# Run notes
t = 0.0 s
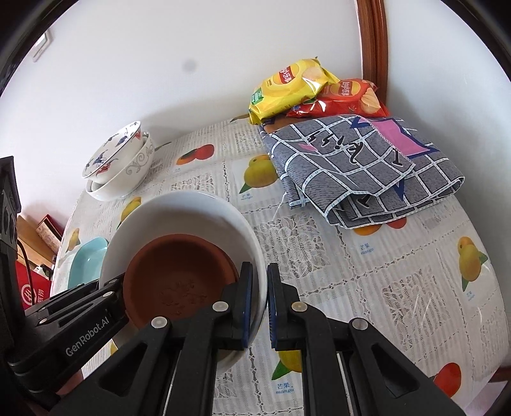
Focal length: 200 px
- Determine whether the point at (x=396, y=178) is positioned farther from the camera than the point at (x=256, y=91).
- No.
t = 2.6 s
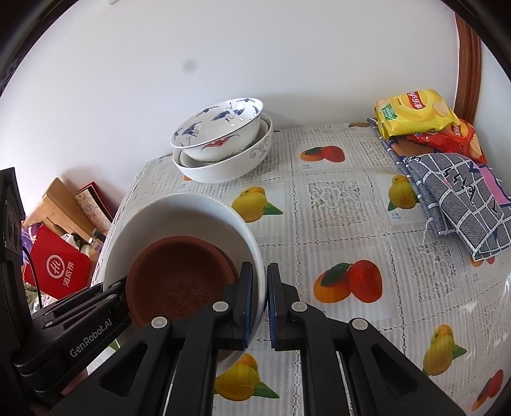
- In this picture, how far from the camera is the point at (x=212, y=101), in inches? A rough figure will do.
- Approximately 15 inches.
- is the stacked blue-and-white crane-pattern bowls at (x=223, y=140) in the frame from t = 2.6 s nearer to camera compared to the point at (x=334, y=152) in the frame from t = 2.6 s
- Yes.
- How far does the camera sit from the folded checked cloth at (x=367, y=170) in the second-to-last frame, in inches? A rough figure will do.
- Approximately 9 inches.
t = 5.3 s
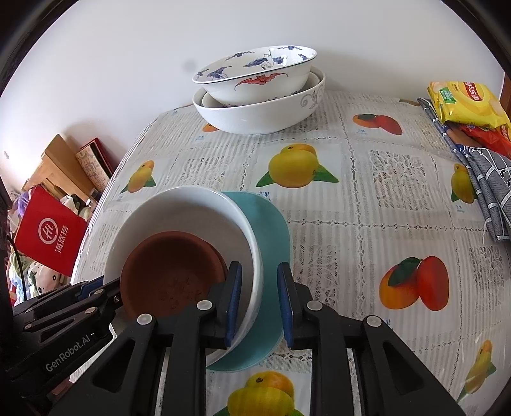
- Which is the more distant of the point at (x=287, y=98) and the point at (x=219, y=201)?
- The point at (x=287, y=98).
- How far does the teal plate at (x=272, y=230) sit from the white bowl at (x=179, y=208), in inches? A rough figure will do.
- Approximately 3 inches.
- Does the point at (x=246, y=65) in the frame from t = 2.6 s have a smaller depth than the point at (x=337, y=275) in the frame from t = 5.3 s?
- No.
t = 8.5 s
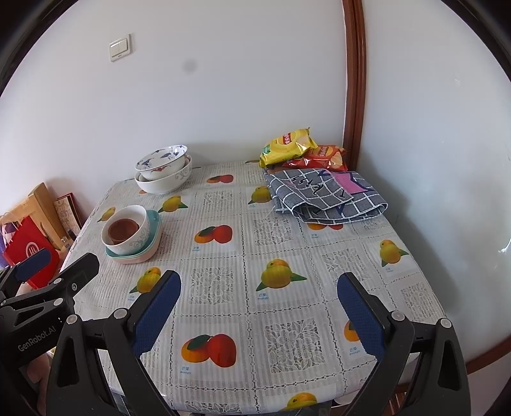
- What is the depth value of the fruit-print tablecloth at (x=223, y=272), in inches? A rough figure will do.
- Approximately 14 inches.
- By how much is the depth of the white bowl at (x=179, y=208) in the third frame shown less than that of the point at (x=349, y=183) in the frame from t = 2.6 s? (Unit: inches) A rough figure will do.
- 6 inches.
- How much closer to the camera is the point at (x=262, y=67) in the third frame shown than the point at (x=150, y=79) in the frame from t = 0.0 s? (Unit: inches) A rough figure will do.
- 2 inches.
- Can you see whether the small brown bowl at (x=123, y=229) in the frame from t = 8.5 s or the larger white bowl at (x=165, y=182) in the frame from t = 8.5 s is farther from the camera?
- The larger white bowl.
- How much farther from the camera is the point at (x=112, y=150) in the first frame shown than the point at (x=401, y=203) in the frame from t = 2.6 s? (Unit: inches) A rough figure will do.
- 5 inches.
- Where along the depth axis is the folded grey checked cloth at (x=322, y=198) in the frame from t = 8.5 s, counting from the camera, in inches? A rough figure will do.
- Approximately 18 inches.
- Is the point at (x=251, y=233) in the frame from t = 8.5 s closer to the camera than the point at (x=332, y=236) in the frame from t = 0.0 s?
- No.
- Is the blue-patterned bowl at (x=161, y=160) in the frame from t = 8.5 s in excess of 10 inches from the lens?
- Yes.
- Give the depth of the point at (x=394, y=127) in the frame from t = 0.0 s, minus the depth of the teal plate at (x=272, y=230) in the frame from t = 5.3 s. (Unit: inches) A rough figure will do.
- 4 inches.
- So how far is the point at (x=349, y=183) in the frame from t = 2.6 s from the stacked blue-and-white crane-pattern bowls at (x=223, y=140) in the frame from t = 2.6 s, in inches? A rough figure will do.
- Approximately 8 inches.
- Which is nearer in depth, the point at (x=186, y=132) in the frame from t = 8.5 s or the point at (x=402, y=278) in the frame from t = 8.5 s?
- The point at (x=402, y=278) in the frame from t = 8.5 s.
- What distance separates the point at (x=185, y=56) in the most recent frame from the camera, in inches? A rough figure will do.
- Approximately 18 inches.
